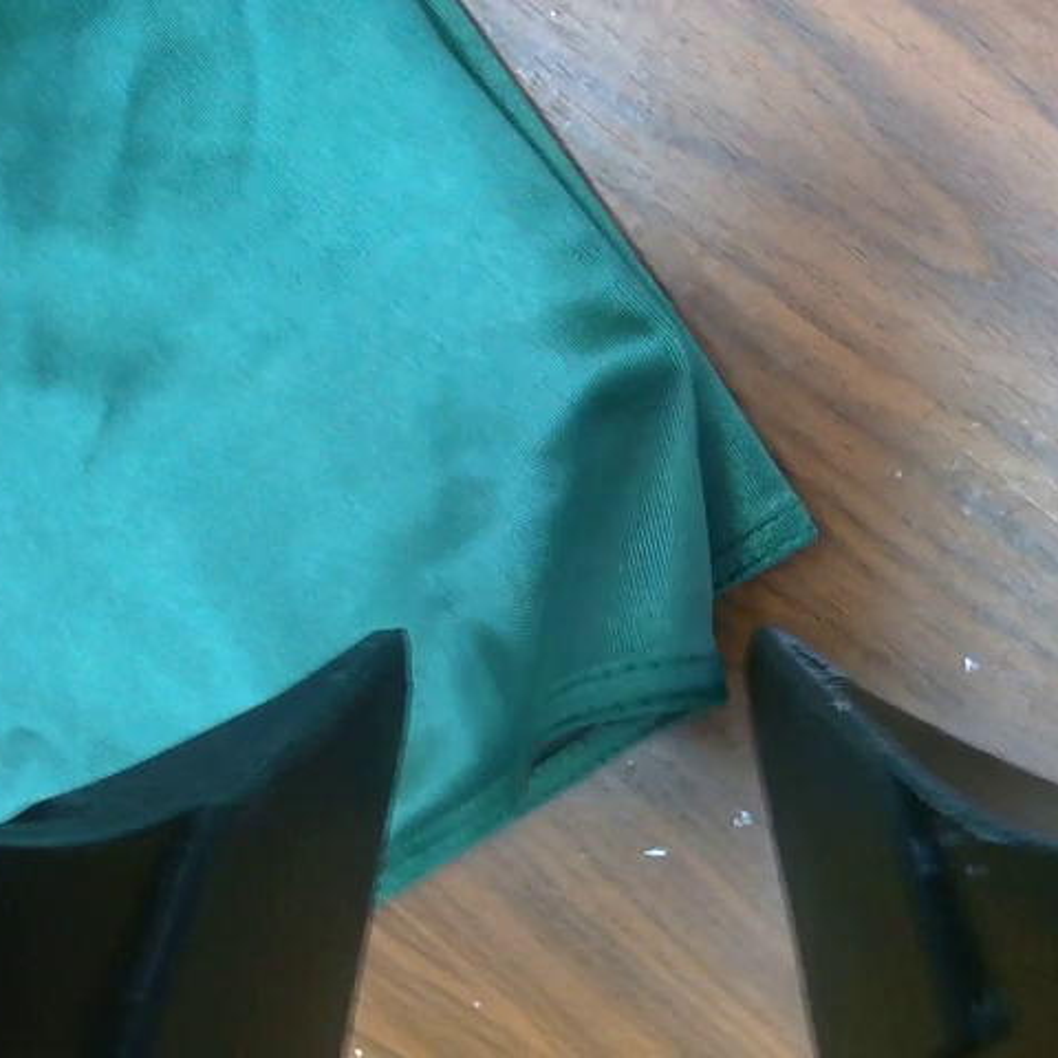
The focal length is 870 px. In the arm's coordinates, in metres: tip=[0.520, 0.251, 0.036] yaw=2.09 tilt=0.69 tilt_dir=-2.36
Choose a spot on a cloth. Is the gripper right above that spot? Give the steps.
Cloth: at (270, 353)
Where the gripper would land: (577, 645)
Error right in the picture ≈ -0.063 m
Error up in the picture ≈ 0.050 m
Picture right, in the arm's axes = (cos(yaw), sin(yaw)) = (cos(2.09), sin(2.09)) = (-0.496, 0.868)
Picture up, in the arm's axes = (-sin(yaw), cos(yaw)) = (-0.868, -0.496)
Move = error right * picture right + error up * picture up = -0.063 * (-0.496, 0.868) + 0.050 * (-0.868, -0.496) = (-0.012, -0.079) m
Goal = tip + move = (0.520, 0.251) + (-0.012, -0.079) = (0.508, 0.172) m
Length of the move = sqrt((-0.012)^2 + (-0.079)^2) = 0.080 m
Lined up (within 0.02 m)? 0.080 >= 0.02, so no
